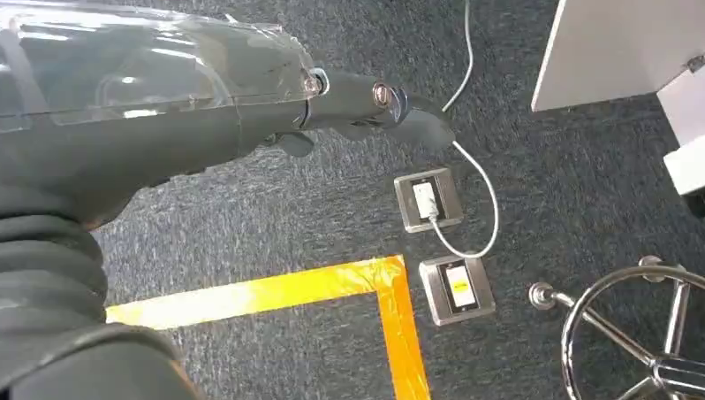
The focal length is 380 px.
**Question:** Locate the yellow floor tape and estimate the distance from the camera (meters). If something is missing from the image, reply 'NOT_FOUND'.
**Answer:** (327, 288), 0.708 m

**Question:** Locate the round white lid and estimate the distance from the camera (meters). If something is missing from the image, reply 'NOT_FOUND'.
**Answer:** NOT_FOUND

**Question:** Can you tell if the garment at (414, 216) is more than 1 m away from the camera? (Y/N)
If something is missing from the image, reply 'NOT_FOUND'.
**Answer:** NOT_FOUND

